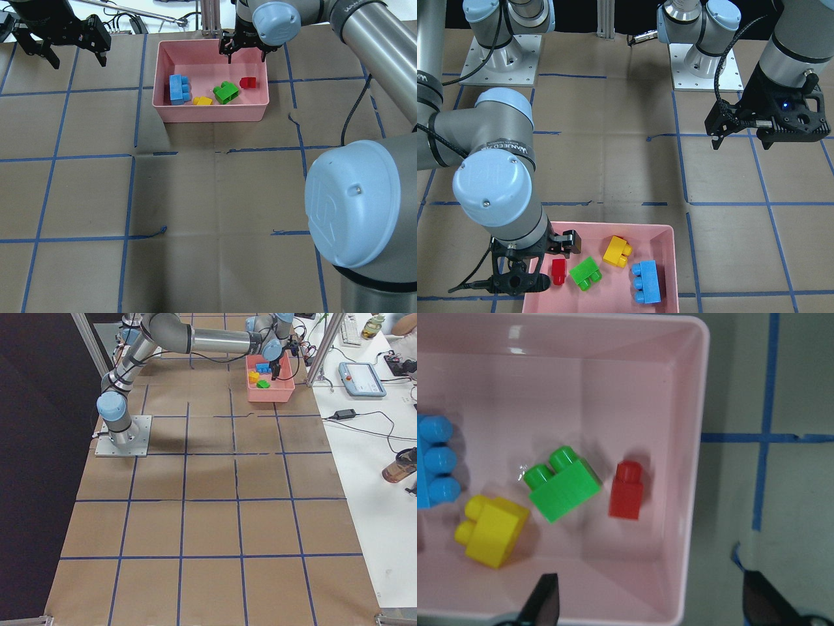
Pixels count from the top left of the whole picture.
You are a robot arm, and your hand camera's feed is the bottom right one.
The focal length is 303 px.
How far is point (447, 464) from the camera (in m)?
0.305
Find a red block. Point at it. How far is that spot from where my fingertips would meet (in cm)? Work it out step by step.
Where the fingertips would meet: pixel (649, 578), depth ≈ 16.0 cm
Red block: pixel (626, 491), depth ≈ 30.6 cm
Forward = object depth − fingertip depth = 30.6 − 16.0 = 14.6 cm
Right of the fingertips ≈ -1.1 cm
Down from the fingertips ≈ -3.6 cm
Total distance = √(forward² + right² + down²) = √(14.6² + (-1.1)² + (-3.6)²) = 15.1 cm
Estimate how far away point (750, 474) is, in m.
0.328
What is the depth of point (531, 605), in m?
0.115
